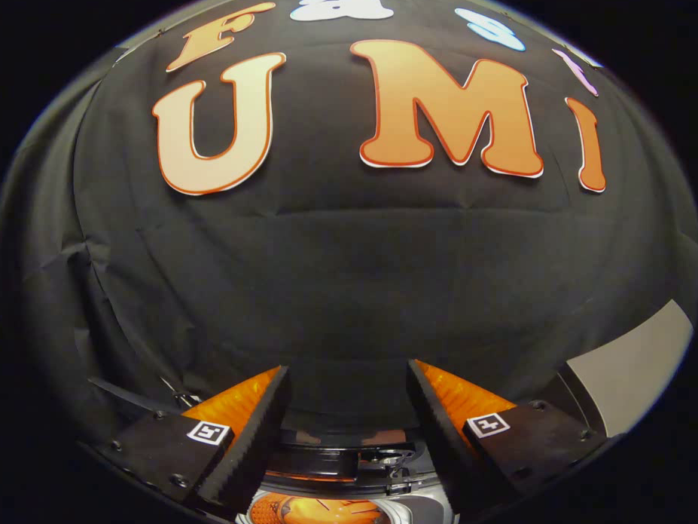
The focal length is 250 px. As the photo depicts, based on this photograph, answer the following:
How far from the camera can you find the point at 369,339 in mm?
472

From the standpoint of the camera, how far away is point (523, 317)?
441 millimetres

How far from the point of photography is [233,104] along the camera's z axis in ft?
1.02

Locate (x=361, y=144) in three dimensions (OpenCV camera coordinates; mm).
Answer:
(20, -204, 334)

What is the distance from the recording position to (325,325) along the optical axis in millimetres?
465

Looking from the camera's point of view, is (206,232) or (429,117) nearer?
(429,117)

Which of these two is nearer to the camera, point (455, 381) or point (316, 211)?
point (455, 381)

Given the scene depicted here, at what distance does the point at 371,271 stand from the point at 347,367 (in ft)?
0.90

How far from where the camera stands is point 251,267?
0.43m

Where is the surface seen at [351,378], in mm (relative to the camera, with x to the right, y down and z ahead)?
(6, 313, 524)

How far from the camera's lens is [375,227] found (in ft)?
1.26

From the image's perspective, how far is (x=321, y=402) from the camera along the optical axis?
0.58m

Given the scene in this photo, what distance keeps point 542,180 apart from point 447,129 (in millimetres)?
219

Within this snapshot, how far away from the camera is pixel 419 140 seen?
1.068ft

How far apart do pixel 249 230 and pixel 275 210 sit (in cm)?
6.3

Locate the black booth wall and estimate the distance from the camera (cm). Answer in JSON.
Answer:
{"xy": [339, 276], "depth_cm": 42.2}

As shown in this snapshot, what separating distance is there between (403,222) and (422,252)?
67 millimetres

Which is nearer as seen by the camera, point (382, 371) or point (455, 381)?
point (455, 381)
